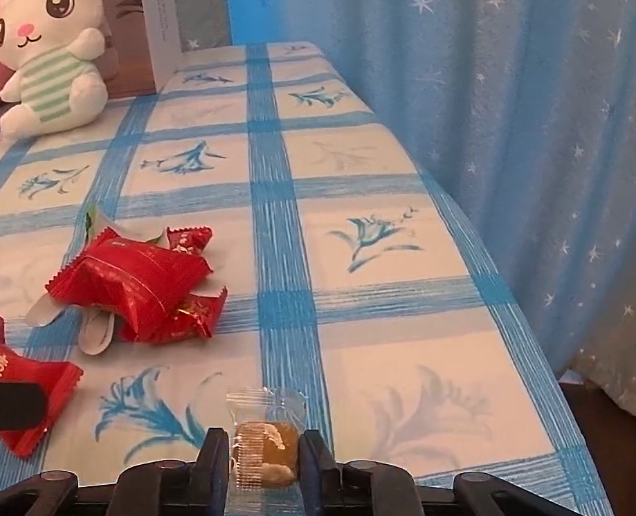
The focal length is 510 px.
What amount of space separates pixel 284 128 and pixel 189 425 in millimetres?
286

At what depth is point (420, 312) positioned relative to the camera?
10.11 inches

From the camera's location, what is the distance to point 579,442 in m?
0.19

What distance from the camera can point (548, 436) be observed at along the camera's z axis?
195mm

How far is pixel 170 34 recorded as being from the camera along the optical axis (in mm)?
572

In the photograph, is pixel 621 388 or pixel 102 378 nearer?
pixel 102 378

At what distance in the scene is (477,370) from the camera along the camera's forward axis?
0.741 feet

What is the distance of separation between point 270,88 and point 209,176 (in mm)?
192

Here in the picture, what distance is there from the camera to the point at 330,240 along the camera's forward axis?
30.5 cm

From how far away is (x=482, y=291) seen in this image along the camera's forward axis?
26.9 cm

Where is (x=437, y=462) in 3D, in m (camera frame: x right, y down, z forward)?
(0.048, 0.078, 0.188)

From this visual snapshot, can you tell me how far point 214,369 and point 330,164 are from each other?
7.68 inches

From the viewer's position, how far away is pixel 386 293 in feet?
0.88

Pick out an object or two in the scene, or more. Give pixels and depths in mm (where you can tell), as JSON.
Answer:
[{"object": "white bunny plush", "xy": [50, 41], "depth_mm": 404}, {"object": "clear wrapper", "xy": [266, 449]}]

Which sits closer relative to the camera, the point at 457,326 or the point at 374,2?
the point at 457,326

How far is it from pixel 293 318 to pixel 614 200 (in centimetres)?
76.1

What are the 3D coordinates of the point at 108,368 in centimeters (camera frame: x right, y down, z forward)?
(-9.9, 5.1, 22.7)

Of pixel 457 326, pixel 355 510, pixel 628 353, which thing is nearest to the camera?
pixel 355 510
